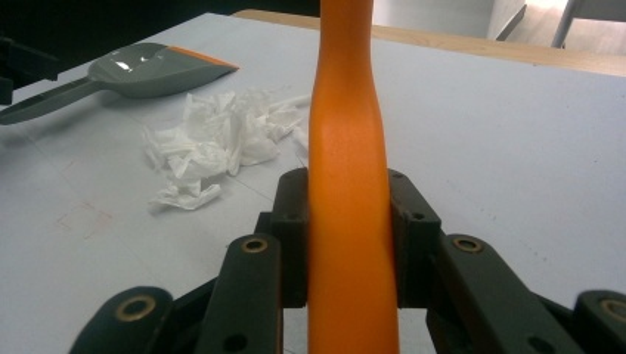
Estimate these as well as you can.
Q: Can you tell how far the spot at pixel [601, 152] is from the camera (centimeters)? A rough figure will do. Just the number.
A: 24
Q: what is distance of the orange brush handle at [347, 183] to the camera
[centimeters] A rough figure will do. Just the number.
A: 9
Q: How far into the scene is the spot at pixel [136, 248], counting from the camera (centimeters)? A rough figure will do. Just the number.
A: 23
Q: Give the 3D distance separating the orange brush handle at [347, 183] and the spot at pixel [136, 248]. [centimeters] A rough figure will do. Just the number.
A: 20
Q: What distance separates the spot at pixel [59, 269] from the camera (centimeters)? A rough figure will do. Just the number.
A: 22
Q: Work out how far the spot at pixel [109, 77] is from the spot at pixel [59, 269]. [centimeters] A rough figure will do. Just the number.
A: 29
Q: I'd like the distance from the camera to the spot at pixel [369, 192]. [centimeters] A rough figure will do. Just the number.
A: 8
